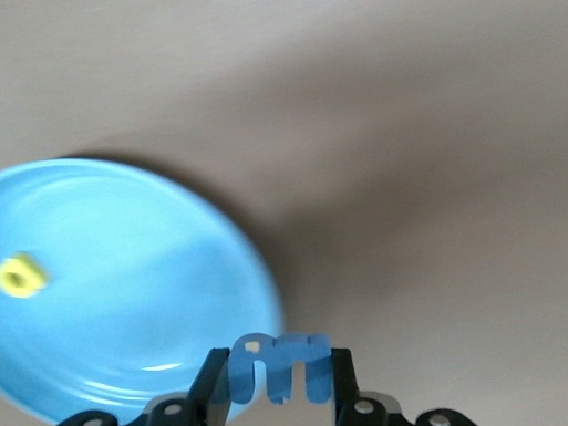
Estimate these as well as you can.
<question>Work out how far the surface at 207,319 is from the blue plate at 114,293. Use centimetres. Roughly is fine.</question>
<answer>6 centimetres.</answer>
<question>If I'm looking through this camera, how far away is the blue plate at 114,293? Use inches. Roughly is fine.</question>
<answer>11 inches.</answer>
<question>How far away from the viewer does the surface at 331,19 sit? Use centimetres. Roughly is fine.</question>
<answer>21 centimetres.</answer>
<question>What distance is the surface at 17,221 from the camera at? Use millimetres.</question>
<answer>253 millimetres.</answer>
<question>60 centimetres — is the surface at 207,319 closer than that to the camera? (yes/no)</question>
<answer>Yes.</answer>
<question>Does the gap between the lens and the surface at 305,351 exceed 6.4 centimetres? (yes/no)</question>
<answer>Yes.</answer>
